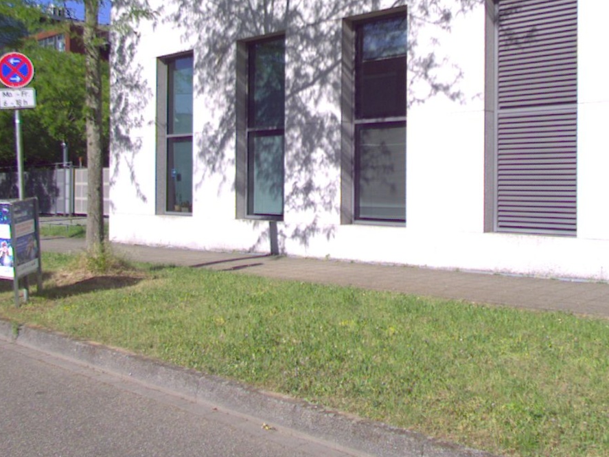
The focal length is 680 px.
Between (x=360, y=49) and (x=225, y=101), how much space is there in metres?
3.55

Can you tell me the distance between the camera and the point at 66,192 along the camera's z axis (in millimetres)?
32168

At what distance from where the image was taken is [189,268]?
1235 cm

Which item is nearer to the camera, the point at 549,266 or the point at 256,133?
the point at 549,266

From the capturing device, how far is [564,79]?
10.00 meters

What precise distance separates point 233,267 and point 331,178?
2.45m

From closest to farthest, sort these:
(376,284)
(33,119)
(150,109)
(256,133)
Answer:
(376,284) → (256,133) → (150,109) → (33,119)

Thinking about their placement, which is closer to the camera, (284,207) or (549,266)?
(549,266)

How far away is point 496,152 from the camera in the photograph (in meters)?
10.9

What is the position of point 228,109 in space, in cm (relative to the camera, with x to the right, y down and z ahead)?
(-163, -252, 1482)

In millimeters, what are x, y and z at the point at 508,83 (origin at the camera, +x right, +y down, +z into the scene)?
(3233, -2232, 10624)

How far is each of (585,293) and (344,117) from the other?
227 inches

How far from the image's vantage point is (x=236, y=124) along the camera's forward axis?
583 inches

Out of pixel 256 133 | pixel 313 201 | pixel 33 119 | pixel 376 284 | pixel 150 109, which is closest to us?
pixel 376 284

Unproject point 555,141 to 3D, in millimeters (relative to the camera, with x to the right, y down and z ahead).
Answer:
(3787, -1263, 10135)

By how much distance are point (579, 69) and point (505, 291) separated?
11.0ft

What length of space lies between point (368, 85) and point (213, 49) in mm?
3628

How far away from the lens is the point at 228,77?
48.6ft

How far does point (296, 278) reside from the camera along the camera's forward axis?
10554 millimetres

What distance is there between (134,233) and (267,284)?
8.39m

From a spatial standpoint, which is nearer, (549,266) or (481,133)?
(549,266)

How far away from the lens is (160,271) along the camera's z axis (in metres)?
11.5

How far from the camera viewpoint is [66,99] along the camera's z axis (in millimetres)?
34311
